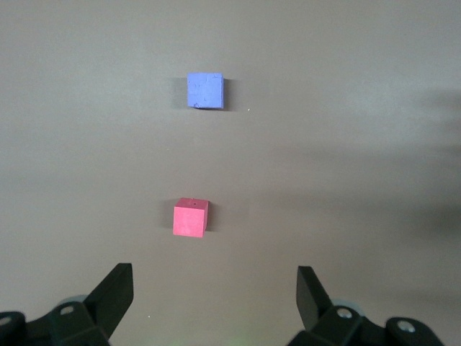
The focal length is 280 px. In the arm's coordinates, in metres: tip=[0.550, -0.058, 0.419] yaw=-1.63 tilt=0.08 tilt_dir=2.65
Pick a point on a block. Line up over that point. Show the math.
Block: pixel (205, 86)
Where the gripper would land: (235, 172)
Offset right in the picture ~ -0.047 m
Offset up in the picture ~ 0.166 m
Picture right, in the arm's axes = (cos(yaw), sin(yaw)) = (cos(-1.63), sin(-1.63)) = (-0.059, -0.998)
Picture up, in the arm's axes = (-sin(yaw), cos(yaw)) = (0.998, -0.059)
Move = offset right * picture right + offset up * picture up = -0.047 * (-0.059, -0.998) + 0.166 * (0.998, -0.059) = (0.168, 0.037) m
Target = tip + move = (0.550, -0.058) + (0.168, 0.037) = (0.718, -0.021) m
Length of the move = sqrt(0.168**2 + 0.037**2) = 0.172 m
Lined up before the move (within 0.02 m)? 0.172 >= 0.02, so no
